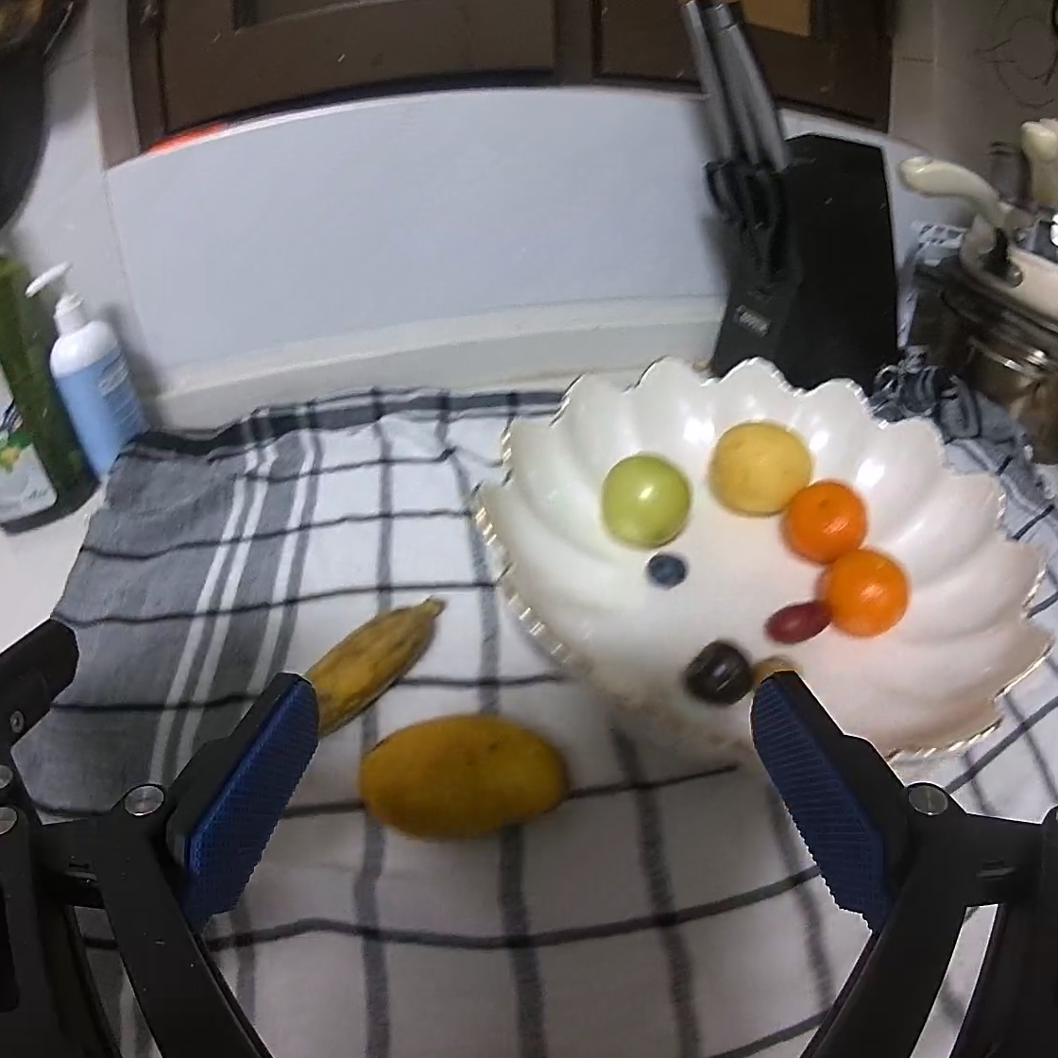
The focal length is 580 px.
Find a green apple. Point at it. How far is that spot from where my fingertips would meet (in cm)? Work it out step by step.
Where the fingertips would meet: pixel (539, 674), depth ≈ 12.9 cm
Green apple: pixel (645, 500), depth ≈ 29.4 cm
Forward = object depth - fingertip depth = 29.4 - 12.9 = 16.5 cm
Right of the fingertips ≈ 5.6 cm
Down from the fingertips ≈ -4.4 cm
Straight-line distance = √(forward² + right² + down²) = √(16.5² + 5.6² + (-4.4)²) = 18.0 cm
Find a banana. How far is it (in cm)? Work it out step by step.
Position in the image: (376, 663)
Edge pixels: (351, 631), (395, 683)
Span in the image = √((395 - 351)² + (683 - 631)²) = 68 px
True span ≈ 3.1 cm
Distance = focal length × true span / span in the image = 580 × 3.1 / 68 = 26.4 cm
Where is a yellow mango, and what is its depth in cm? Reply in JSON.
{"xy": [463, 776], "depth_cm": 19.0}
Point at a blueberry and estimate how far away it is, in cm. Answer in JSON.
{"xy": [666, 569], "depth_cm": 28.6}
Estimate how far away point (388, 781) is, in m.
0.19
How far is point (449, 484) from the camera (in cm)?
38.3
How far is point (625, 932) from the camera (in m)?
0.17
